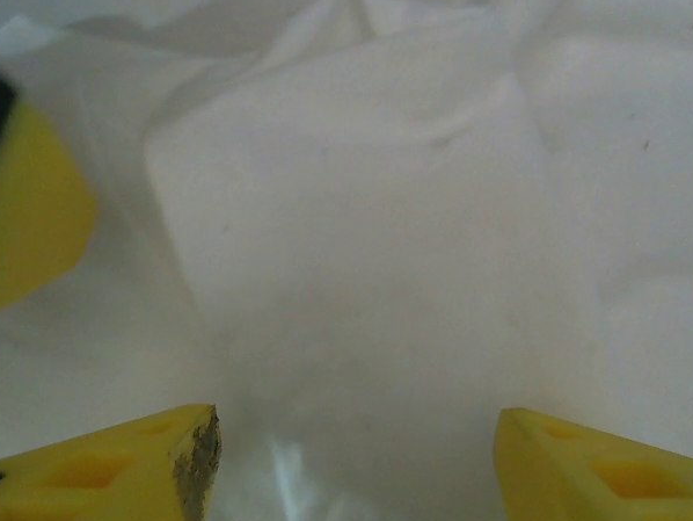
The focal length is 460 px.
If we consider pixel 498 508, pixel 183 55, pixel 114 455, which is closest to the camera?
pixel 114 455

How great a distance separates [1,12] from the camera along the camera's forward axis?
0.143 m

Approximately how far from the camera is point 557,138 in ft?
0.433

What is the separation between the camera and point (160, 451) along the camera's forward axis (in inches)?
2.79

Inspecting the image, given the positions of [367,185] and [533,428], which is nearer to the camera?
[533,428]

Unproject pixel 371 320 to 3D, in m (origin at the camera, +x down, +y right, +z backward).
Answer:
(0.015, 0.006, -0.117)

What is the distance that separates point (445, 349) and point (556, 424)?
3.7cm

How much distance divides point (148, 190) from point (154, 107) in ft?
0.087

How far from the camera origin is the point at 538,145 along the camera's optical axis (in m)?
0.129

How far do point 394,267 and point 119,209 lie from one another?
0.078 metres

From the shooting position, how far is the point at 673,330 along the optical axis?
4.73 inches

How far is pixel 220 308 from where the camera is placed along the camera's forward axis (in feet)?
0.388

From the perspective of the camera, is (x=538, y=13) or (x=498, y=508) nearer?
(x=498, y=508)

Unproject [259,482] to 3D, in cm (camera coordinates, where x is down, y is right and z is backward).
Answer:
(5.5, -2.2, -11.1)

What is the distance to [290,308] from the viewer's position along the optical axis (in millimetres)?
118

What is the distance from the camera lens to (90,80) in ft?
0.451

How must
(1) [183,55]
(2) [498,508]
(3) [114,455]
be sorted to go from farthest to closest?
(1) [183,55] > (2) [498,508] > (3) [114,455]

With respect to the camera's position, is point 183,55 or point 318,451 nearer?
point 318,451

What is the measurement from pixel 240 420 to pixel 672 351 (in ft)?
0.377

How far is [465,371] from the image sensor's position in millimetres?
115

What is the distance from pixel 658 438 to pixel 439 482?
2.27 inches

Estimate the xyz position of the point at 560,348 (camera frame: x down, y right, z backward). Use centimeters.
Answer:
(2.3, 5.6, -11.8)

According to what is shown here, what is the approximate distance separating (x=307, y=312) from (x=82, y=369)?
6.0 cm
